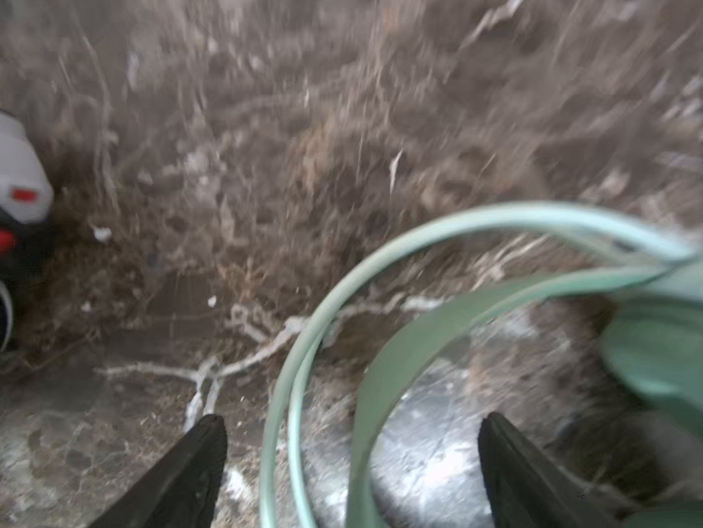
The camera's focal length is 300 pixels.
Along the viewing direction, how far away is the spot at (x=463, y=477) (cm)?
13.9

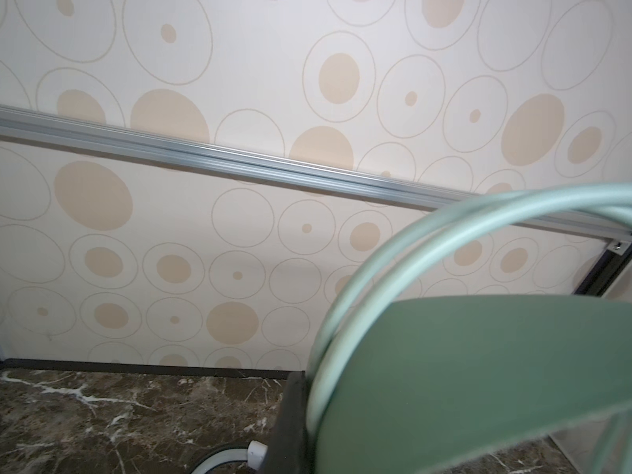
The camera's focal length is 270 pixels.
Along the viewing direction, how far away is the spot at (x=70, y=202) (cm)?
39.9

